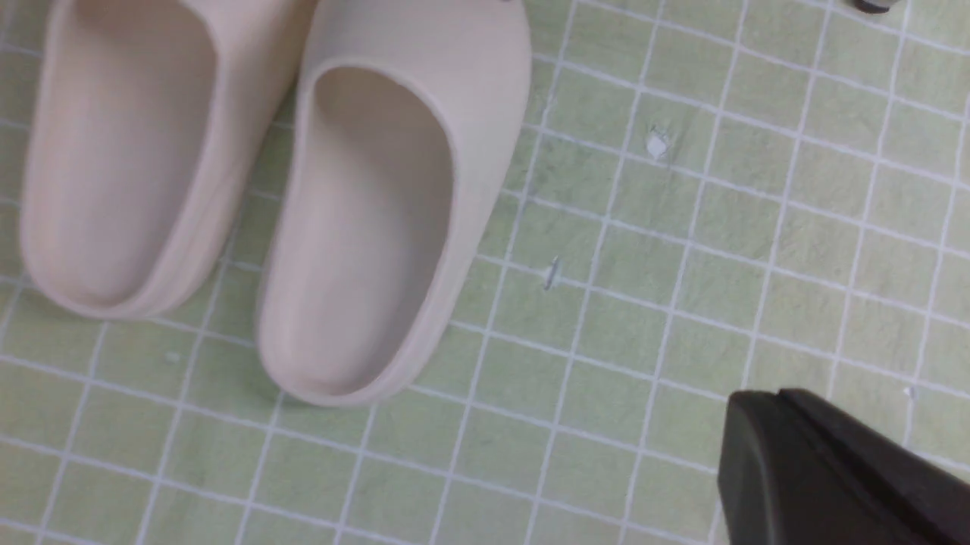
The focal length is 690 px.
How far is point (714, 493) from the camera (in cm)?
38.2
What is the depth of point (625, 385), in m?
0.386
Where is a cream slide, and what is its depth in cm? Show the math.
Location: (395, 123)
Edge pixels: (290, 178), (489, 215)
Size in pixels = √((489 − 290)² + (215 − 178)²) = 202 px
Physical size ≈ 10.1 cm
Distance = focal length × physical size / size in pixels = 690 × 10.1 / 202 = 34.5 cm
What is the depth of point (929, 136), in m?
0.409
